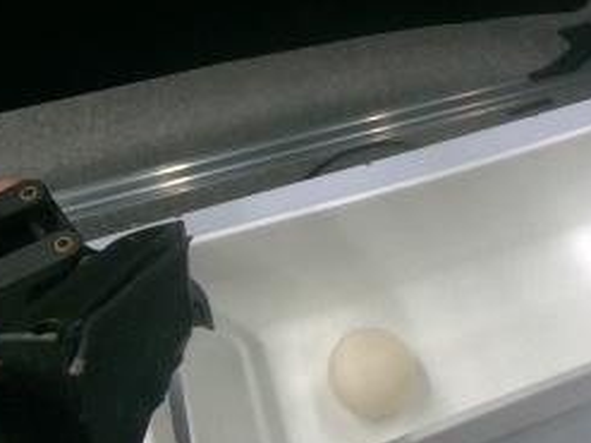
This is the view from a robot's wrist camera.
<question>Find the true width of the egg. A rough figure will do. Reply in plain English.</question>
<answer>The physical width of the egg comes out to 0.04 m.</answer>
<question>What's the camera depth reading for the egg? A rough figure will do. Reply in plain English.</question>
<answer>From the viewpoint of this photo, the egg is 0.27 m away.</answer>
